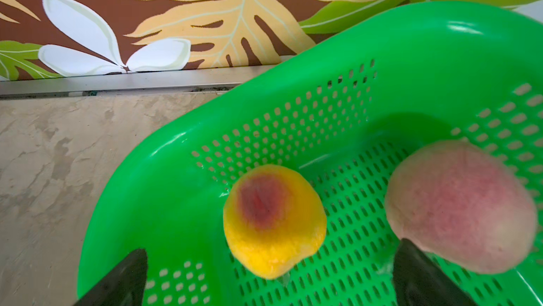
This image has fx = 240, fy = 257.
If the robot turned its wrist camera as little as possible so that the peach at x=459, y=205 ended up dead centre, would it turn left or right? right
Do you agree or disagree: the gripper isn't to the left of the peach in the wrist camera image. disagree
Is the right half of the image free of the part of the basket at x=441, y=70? no
